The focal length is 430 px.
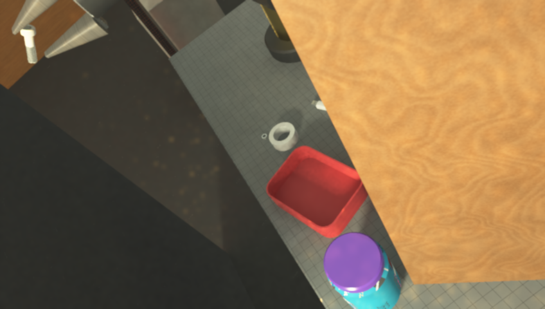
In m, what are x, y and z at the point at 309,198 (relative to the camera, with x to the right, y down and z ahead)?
(0.058, 0.069, 0.675)

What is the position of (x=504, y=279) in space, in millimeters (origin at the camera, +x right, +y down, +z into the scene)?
(273, 147, 503)

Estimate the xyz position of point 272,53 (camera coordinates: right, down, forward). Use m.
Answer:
(-0.001, -0.207, 0.878)

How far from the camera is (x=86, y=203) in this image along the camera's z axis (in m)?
0.918

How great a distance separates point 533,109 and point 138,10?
1.721m

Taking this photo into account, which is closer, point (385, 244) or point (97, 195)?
point (385, 244)

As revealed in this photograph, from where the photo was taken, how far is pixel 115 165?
2304 mm

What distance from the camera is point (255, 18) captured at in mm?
1005

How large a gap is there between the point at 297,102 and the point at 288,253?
0.925m

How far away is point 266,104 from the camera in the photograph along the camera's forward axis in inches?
32.85

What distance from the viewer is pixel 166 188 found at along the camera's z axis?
2049 millimetres

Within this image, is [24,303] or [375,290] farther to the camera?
[24,303]

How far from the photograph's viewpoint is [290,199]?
2.259ft

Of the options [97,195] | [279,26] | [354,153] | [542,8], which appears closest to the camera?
[542,8]

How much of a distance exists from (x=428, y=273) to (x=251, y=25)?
0.700 m

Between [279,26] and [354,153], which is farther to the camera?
[279,26]

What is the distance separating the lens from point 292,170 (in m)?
0.714

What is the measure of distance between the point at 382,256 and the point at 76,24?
1.731ft

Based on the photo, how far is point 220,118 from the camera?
86.6 centimetres

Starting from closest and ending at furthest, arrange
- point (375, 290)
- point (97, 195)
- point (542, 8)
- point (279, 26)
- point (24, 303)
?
point (542, 8) → point (375, 290) → point (24, 303) → point (279, 26) → point (97, 195)

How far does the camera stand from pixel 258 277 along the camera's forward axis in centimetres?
160.0

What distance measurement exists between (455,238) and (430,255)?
50 millimetres

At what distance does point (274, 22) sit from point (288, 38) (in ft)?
0.150
